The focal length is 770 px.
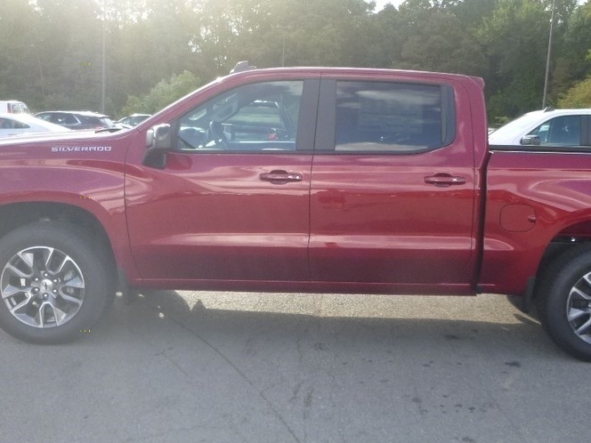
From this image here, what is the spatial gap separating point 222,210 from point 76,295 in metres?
1.25

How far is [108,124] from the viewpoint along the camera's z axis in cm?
2855

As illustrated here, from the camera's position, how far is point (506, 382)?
16.3 ft

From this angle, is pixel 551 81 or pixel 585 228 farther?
pixel 551 81

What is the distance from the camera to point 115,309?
22.5 ft

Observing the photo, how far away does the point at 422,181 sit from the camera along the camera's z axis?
5308 millimetres

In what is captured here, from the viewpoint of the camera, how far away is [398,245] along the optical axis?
5368mm

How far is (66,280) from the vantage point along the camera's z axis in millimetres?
5723

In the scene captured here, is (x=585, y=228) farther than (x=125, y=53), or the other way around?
(x=125, y=53)

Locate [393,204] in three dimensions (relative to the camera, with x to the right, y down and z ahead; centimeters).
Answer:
(69, -12, 534)

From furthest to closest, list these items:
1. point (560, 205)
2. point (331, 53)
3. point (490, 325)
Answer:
point (331, 53) → point (490, 325) → point (560, 205)

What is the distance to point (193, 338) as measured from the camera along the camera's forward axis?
5939 millimetres

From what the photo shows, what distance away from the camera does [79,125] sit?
2785 centimetres

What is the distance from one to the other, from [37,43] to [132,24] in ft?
30.5

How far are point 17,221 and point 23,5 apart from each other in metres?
80.5

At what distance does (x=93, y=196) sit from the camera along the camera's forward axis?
558 centimetres

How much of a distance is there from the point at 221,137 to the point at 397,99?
1.30 m

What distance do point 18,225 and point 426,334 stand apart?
3.23 metres

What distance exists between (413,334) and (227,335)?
146cm

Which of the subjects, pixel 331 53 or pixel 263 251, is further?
pixel 331 53

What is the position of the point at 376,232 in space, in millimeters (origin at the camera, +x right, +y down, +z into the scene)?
(565, 78, 5382)

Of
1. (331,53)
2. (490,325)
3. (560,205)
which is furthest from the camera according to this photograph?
(331,53)

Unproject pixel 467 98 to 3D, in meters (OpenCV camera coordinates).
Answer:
(1.24, -0.89, 5.51)
